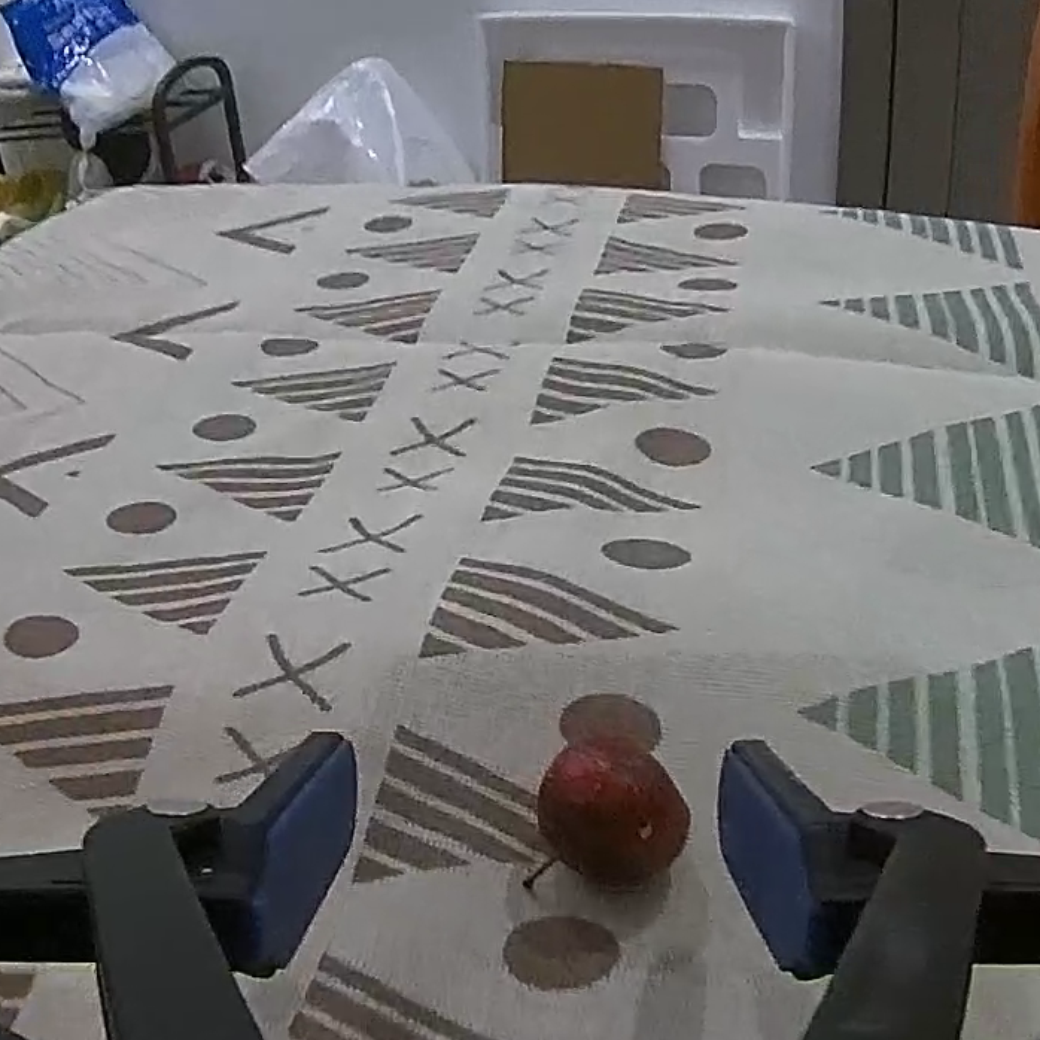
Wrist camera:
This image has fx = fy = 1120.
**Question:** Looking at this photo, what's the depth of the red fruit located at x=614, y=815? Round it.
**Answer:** From the viewpoint of this photo, the red fruit located at x=614, y=815 is 17 cm away.

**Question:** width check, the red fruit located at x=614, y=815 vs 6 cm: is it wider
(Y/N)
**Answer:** N

